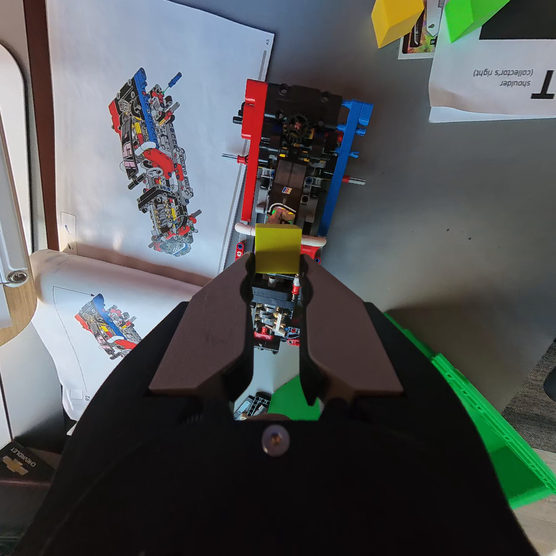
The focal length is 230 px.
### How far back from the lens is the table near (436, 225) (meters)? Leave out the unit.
0.240

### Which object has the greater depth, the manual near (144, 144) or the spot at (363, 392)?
manual near (144, 144)

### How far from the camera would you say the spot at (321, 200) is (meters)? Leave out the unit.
0.233

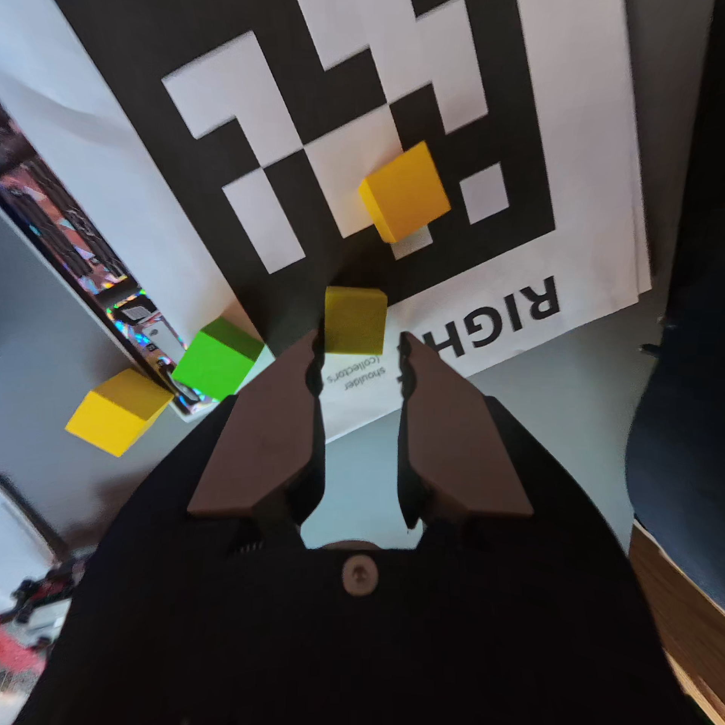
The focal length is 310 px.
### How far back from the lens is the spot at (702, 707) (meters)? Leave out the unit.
0.649

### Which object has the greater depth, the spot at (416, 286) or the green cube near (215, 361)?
spot at (416, 286)

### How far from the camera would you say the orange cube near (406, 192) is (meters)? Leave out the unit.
0.112

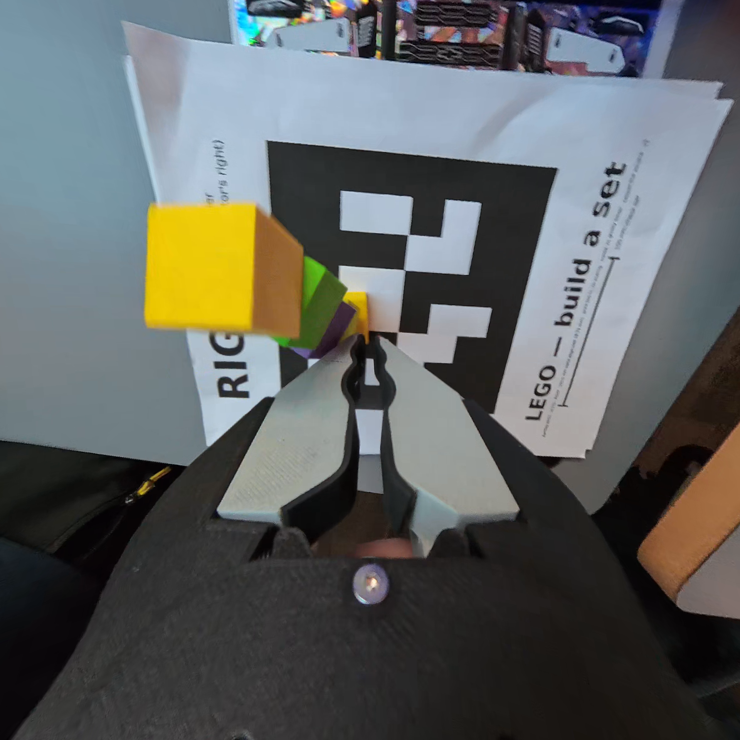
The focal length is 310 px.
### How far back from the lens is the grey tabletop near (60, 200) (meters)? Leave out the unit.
0.161

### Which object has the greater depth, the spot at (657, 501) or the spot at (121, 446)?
spot at (657, 501)

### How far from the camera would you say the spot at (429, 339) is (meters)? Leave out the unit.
0.200

